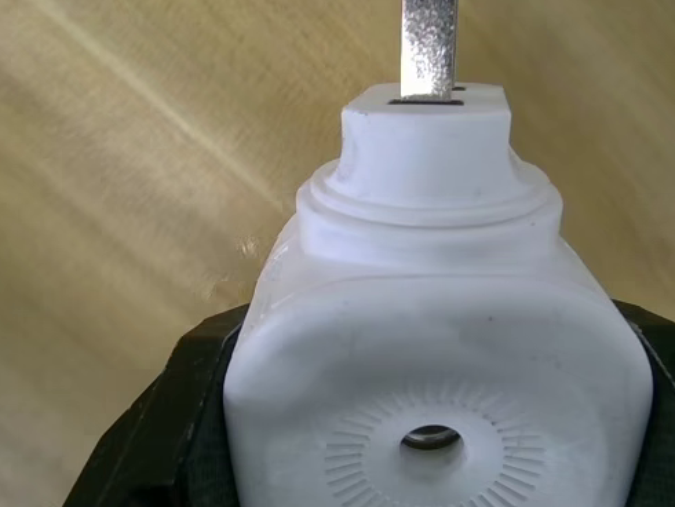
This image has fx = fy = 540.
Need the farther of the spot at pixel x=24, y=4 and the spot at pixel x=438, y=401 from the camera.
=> the spot at pixel x=24, y=4
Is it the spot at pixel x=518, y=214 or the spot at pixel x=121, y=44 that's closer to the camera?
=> the spot at pixel x=518, y=214
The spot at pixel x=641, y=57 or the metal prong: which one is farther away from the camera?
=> the spot at pixel x=641, y=57
